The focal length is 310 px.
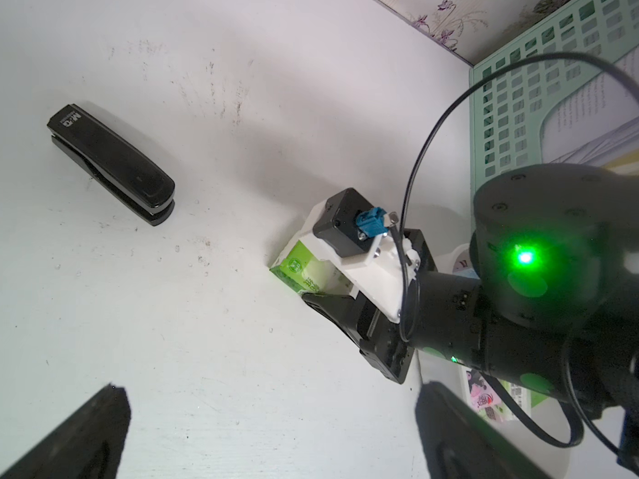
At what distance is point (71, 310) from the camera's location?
0.695ft

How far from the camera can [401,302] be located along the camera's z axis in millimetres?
234

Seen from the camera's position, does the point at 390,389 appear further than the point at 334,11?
No

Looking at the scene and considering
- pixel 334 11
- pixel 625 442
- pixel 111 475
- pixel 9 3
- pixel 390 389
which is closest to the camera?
pixel 111 475

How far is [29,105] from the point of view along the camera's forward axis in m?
0.21

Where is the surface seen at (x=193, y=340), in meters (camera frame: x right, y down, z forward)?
(-0.110, 0.081, 0.256)

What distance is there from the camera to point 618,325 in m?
0.16

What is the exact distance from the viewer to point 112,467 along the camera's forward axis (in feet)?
0.27

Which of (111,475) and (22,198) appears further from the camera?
(22,198)

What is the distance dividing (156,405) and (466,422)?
239mm

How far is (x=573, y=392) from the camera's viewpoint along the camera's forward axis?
18.1 cm

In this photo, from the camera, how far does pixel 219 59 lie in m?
0.31

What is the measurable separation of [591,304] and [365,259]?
10.5 cm

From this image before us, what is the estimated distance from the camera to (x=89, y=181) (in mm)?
230

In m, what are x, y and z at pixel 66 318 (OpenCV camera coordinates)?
(-0.192, 0.057, 0.210)

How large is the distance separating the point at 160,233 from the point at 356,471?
0.943ft

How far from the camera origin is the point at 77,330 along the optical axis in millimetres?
213

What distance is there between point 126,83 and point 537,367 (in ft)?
1.19

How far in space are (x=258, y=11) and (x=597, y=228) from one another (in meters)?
0.37

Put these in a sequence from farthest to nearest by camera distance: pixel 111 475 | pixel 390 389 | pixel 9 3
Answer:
pixel 390 389
pixel 9 3
pixel 111 475

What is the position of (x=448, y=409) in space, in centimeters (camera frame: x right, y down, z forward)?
(3.3, 4.1, 8.8)

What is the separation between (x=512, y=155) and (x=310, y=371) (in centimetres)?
39.5

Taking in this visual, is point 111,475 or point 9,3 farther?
point 9,3
